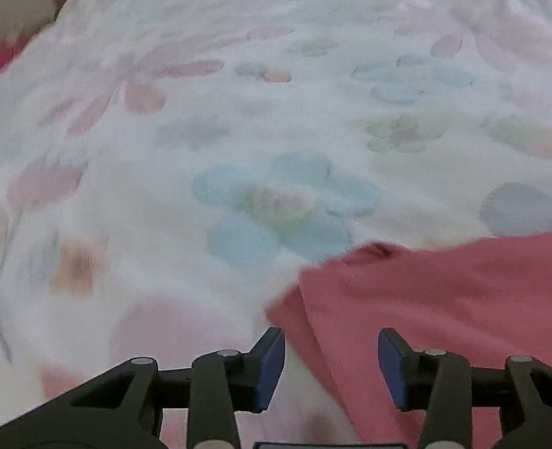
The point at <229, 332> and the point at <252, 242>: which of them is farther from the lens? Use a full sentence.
Between the point at <229, 332> and the point at <252, 242>, the object deeper in the scene is the point at <252, 242>.
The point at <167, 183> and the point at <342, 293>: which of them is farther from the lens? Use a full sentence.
Out of the point at <167, 183> and the point at <342, 293>, the one further from the camera is the point at <167, 183>.
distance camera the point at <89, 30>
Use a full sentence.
The distance between the lens and the point at <89, 30> is 95.3 cm.
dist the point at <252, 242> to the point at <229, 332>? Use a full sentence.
The estimated distance from the point at <229, 332> to the point at <252, 242> is 8.3 cm.
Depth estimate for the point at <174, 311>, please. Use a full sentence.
The camera is separated from the point at <174, 311> by 26.2 cm.
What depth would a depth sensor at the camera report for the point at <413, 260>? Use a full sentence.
The distance from the camera to the point at <413, 260> is 25.8 cm.
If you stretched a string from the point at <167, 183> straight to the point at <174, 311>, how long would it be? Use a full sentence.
Measured point to point, the point at <167, 183> and the point at <174, 311> are 15.2 cm apart.
